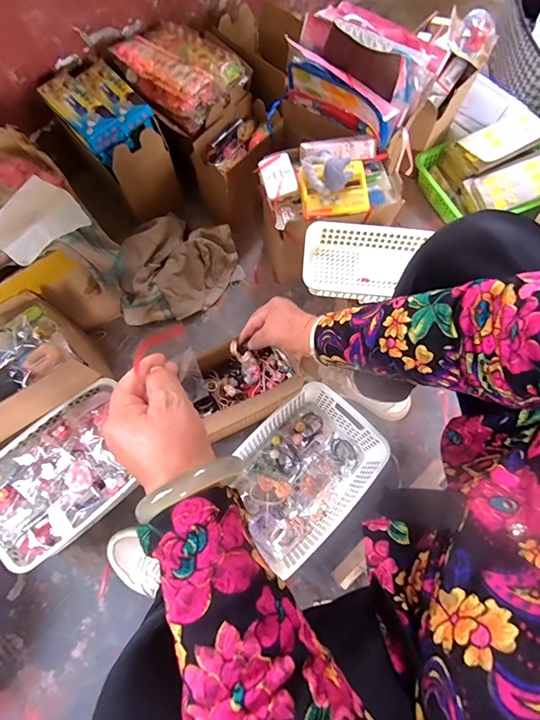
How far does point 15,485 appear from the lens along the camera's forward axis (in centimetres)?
64.4

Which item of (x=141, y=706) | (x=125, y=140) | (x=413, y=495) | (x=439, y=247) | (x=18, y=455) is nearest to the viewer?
(x=141, y=706)

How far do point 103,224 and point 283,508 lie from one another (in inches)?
33.72

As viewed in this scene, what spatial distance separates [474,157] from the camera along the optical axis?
34.56 inches

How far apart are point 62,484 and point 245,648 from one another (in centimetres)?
55.3

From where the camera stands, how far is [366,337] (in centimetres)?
40.1

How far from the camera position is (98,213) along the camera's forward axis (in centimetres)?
102.4

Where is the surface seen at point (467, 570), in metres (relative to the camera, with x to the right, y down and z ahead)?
(0.120, 0.128, 0.240)

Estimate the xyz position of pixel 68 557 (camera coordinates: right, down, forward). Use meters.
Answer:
(-0.358, 0.350, 0.694)

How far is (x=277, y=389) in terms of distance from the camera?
69.5cm

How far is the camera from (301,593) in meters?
0.677

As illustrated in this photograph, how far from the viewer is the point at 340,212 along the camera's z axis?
0.675 metres

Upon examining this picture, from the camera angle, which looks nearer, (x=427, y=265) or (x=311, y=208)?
(x=427, y=265)

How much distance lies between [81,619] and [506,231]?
844mm

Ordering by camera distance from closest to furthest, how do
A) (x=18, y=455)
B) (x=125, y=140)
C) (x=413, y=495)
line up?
(x=413, y=495) → (x=18, y=455) → (x=125, y=140)

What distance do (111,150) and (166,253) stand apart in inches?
8.60

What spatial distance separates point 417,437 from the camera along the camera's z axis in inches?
30.67

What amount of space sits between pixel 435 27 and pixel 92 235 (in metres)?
0.905

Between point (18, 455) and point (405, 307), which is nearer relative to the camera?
point (405, 307)

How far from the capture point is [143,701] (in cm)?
27.8

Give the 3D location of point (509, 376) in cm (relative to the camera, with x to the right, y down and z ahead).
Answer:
(18.5, 1.3, 30.3)

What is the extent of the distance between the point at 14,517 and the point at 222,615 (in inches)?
22.56

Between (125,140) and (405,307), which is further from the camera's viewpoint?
(125,140)
